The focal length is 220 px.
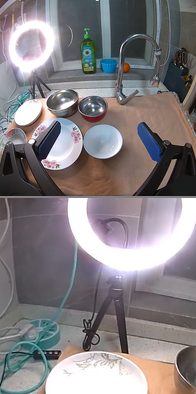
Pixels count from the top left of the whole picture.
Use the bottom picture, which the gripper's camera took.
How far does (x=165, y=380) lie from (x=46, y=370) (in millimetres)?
258

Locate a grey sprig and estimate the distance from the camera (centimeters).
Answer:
[106,363], 42.6 centimeters

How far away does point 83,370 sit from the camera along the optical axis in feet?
1.364

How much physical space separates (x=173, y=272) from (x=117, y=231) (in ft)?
0.822

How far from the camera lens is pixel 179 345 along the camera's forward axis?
564 millimetres

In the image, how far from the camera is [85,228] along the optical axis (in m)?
0.391

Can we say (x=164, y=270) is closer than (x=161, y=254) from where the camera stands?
No

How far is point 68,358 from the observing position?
0.415m

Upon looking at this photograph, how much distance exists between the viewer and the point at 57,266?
604 millimetres

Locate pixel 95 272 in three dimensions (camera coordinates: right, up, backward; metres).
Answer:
(-0.007, 0.063, -0.585)

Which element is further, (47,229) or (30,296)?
(30,296)

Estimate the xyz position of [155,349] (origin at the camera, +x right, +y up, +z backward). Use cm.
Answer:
(15.2, -13.9, -54.7)

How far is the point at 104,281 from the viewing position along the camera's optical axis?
1.916ft

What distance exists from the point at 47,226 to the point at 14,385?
404mm

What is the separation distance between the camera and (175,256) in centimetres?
63.0

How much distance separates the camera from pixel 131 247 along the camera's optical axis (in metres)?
0.508

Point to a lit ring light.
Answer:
(132, 209)

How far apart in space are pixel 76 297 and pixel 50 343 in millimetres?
153

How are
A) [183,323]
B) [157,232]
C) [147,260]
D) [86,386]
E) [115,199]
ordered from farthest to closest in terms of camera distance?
[157,232]
[183,323]
[115,199]
[147,260]
[86,386]
